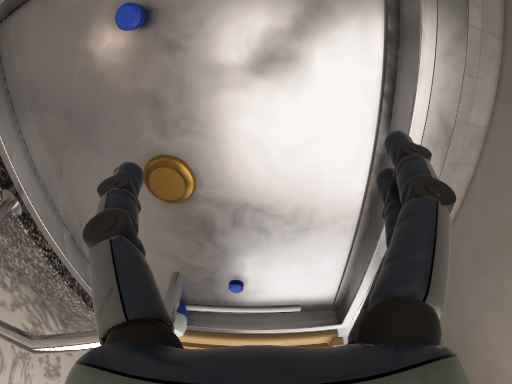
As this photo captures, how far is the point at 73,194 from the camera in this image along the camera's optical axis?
370 mm

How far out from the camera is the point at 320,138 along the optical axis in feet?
1.000

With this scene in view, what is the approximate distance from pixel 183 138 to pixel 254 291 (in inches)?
14.16

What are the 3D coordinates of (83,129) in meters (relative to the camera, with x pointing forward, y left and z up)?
(0.299, 0.258, 0.094)

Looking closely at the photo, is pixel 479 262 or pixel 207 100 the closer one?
pixel 207 100

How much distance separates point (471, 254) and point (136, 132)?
2.080 metres

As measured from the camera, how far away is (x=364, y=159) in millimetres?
319

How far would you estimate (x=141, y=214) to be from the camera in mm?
389

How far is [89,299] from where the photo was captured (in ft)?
1.891

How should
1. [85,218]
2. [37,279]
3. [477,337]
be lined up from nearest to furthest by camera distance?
[85,218] → [37,279] → [477,337]

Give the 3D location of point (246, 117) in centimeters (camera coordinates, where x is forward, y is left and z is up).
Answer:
(29.2, 1.2, 9.1)

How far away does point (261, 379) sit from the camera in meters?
0.027

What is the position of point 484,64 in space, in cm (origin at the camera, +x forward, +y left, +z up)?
(86.5, -135.3, 75.5)

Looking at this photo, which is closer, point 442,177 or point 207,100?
point 207,100

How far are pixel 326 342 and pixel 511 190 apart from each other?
4.737ft

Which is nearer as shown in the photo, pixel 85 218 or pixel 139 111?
pixel 139 111

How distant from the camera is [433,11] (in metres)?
0.162

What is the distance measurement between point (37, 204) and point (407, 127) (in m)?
0.622

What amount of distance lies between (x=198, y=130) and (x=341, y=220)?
0.852 feet

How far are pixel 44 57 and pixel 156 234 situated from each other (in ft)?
1.171

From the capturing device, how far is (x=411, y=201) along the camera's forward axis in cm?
6.7

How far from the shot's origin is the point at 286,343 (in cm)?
62.6

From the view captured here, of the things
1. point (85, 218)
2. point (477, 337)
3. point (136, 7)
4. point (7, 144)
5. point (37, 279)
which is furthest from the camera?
point (477, 337)
